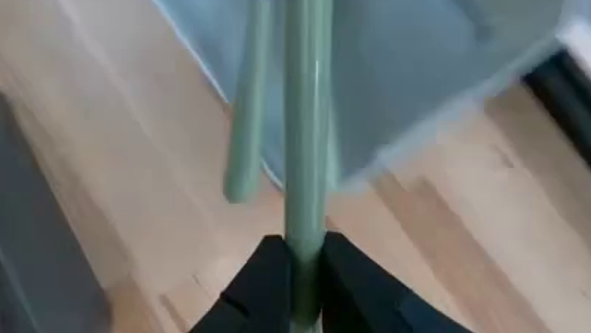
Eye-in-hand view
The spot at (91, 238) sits 0.276 m from the camera.
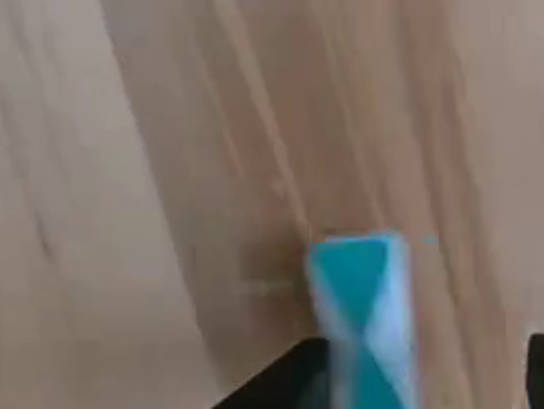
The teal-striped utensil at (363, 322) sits 0.103 m from the camera.
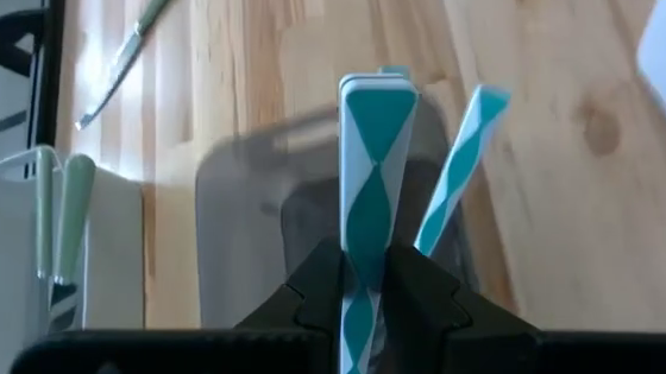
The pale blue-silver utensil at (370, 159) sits 0.078 m from the camera.
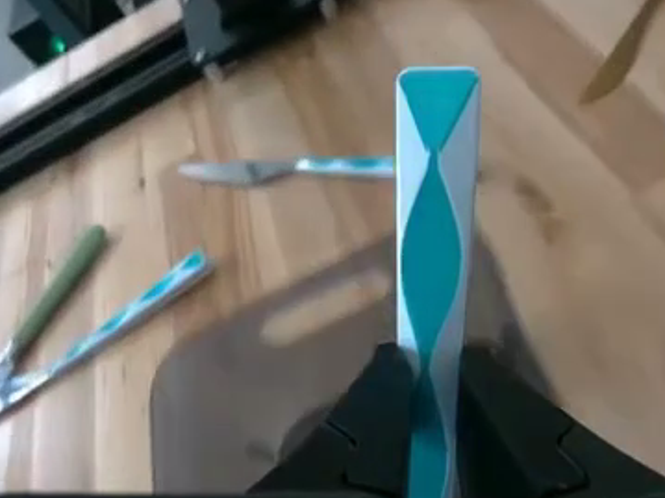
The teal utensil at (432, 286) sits 0.090 m from the camera.
